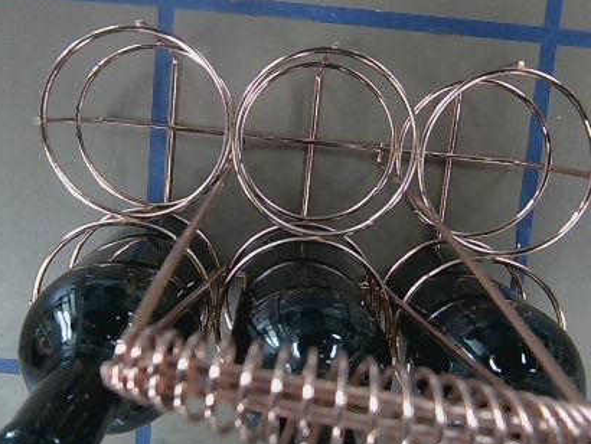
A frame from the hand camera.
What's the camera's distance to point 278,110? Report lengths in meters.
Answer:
0.418 meters
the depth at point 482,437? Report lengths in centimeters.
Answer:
11.1 centimeters
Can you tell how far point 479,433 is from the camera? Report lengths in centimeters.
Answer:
11.1 centimeters
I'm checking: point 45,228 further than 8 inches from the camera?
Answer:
Yep
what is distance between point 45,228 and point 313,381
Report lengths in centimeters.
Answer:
35.3 centimeters
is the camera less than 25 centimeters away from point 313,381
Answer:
Yep
